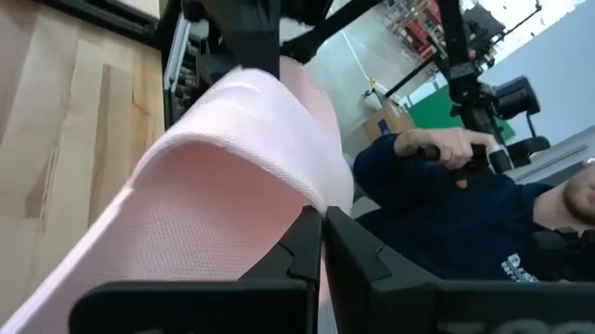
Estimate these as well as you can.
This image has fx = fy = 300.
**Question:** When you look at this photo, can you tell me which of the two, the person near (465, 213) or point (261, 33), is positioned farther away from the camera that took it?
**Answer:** The person near (465, 213)

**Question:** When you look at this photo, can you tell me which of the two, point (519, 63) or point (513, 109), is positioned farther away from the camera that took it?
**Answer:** Point (519, 63)

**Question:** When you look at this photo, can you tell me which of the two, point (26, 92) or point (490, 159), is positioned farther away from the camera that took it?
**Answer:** Point (490, 159)

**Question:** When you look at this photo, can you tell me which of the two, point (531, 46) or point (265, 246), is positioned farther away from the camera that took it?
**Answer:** Point (531, 46)

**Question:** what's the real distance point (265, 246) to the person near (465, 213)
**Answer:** 73.2 cm

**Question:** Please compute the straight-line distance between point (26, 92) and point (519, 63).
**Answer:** 397.1 cm

